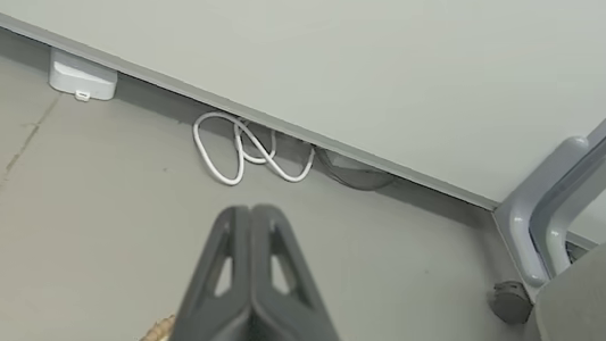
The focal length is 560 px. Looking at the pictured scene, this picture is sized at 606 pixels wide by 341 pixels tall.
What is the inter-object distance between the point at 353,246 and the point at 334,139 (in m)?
0.164

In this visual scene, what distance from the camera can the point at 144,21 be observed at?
28.14 inches

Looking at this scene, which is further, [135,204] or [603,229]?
[603,229]

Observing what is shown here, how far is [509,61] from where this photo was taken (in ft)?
2.515

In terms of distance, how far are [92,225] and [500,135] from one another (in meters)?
0.596

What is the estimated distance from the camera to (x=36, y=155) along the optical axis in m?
0.661

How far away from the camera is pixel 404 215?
923 mm

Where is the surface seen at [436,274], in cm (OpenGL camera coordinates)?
(20.3, -16.0, -85.1)

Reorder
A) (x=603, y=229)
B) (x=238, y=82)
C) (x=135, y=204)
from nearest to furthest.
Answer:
(x=135, y=204) < (x=238, y=82) < (x=603, y=229)

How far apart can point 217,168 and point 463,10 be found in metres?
0.391

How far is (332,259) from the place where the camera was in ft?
2.529

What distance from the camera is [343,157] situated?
36.13 inches

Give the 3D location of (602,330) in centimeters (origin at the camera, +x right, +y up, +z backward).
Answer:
(31.8, -17.1, -59.7)

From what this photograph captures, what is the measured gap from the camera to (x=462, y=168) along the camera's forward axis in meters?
0.889

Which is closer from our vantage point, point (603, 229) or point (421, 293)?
point (421, 293)

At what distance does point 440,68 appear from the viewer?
0.771 meters

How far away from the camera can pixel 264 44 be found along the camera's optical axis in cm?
74.2

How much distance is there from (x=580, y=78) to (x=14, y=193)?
75.0 cm

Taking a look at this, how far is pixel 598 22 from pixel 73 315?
0.723 m

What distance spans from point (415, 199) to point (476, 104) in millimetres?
225

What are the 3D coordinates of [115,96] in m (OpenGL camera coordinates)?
(-0.278, 0.110, -0.806)

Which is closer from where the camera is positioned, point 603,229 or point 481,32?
point 481,32

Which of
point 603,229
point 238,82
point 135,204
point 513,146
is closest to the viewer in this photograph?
point 135,204
